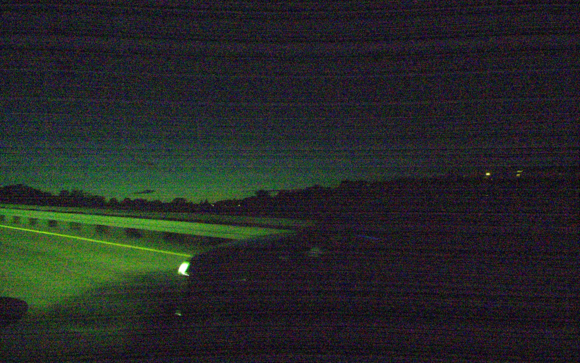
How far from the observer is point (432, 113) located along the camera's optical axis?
5125 mm

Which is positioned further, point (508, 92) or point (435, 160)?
point (435, 160)

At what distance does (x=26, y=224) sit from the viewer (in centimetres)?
1324

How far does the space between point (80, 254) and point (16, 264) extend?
46.6 inches

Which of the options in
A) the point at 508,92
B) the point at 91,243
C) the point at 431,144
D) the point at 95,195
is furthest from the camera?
the point at 95,195

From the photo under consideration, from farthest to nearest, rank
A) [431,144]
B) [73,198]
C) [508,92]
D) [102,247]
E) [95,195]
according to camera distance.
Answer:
[95,195], [73,198], [102,247], [431,144], [508,92]

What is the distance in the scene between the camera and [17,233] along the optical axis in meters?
10.3

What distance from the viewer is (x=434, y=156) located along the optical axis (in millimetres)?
5260

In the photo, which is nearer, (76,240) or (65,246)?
(65,246)

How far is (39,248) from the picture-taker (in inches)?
308

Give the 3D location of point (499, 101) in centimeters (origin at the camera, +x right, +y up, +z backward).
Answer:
(130, 51, -184)

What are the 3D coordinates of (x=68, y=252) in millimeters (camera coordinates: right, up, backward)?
(-5490, -1551, -7339)

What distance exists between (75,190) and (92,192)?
11.0 feet

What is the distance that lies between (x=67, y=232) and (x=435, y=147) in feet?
39.4

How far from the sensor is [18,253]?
23.8 ft

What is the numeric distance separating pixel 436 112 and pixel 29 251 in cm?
982

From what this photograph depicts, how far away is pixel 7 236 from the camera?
9840mm

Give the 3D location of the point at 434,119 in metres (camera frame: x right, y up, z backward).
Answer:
(2.56, 1.16, -5.26)

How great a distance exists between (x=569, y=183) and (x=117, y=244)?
308 ft

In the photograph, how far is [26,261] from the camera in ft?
20.8

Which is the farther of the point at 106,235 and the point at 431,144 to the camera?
the point at 106,235

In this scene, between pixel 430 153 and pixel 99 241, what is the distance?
921cm

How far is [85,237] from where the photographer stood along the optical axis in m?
9.65
